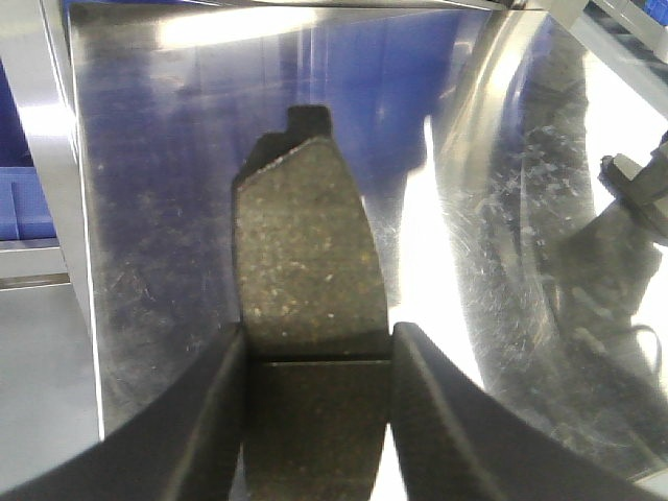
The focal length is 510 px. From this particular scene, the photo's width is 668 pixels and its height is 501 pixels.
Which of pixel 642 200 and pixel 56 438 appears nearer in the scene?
pixel 642 200

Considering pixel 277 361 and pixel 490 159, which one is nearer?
pixel 277 361

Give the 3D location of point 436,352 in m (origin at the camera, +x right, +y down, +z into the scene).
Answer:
(0.023, 0.024, 0.100)

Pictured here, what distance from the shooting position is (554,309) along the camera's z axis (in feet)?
1.225

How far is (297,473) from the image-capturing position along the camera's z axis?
119 millimetres

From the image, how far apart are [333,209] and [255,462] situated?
61 millimetres

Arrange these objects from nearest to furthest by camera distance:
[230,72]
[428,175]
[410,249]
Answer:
[410,249] → [428,175] → [230,72]

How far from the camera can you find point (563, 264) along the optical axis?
0.405 meters

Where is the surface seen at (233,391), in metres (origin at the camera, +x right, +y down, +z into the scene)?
(-0.017, 0.031, 0.097)

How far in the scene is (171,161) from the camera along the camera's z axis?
0.401 m

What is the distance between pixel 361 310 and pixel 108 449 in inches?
2.21

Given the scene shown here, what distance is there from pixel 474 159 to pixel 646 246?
0.159 meters

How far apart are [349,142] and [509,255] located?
0.543 ft

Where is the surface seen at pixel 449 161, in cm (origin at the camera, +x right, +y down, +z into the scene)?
(11.6, -6.0, 46.3)

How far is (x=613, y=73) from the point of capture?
625 millimetres

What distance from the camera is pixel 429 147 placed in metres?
0.471

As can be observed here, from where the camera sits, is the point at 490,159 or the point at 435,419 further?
the point at 490,159

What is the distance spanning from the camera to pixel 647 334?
37.4 centimetres

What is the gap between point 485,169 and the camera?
18.27 inches

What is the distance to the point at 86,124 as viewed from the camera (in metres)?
0.411

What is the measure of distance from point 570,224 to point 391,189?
0.508ft

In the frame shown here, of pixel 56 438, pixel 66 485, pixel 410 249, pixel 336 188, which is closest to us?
pixel 66 485

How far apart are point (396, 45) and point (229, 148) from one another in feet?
0.874
